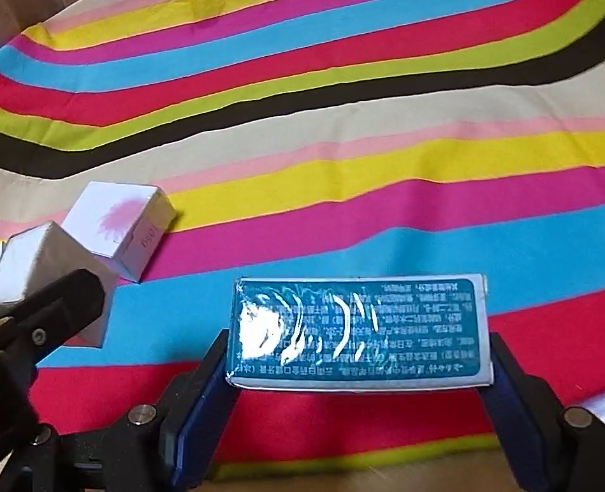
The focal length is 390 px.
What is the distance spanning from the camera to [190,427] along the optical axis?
0.08 m

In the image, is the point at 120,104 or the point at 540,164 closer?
the point at 540,164

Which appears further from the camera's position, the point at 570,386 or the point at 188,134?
the point at 188,134

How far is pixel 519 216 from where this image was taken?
0.761ft

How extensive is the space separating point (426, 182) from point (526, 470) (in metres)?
0.23

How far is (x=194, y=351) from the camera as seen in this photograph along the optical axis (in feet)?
0.74

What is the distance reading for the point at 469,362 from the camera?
0.288 ft

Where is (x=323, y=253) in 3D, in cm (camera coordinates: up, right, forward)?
(-0.4, 1.3, 25.1)

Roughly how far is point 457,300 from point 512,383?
0.03 m

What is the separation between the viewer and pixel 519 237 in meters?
0.22

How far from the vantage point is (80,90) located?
1.519 ft

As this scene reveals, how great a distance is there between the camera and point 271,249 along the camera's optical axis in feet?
0.86

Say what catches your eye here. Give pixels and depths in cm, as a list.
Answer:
- white box (40, 274): 11.4 cm

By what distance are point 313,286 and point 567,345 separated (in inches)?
6.42

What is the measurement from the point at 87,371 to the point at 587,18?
0.57 metres

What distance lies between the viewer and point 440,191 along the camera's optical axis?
0.26m

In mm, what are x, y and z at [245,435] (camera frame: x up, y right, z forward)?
(-97, -32, 185)

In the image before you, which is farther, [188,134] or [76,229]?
[188,134]
